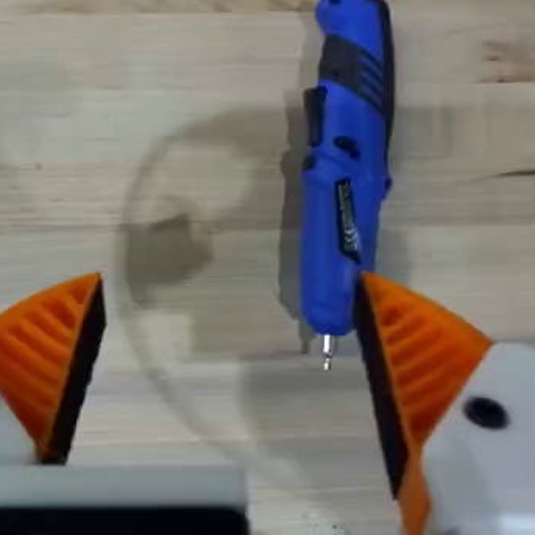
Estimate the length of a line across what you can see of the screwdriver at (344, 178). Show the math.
Physical size ≈ 5.3 cm
Opposite edges: (301, 177), (390, 180)
Size in the image = √((390 - 301)² + (180 - 177)²) = 89 px
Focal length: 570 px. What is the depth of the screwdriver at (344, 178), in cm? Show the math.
Distance from the camera = focal length · physical size / size in the image = 570 · 5.3 / 89 = 33.9 cm
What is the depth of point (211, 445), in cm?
39.3
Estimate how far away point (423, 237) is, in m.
0.380
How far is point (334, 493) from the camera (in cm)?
40.0
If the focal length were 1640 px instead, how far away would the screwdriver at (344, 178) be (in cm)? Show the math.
Distance from the camera = focal length · physical size / size in the image = 1640 · 5.3 / 89 = 97.7 cm
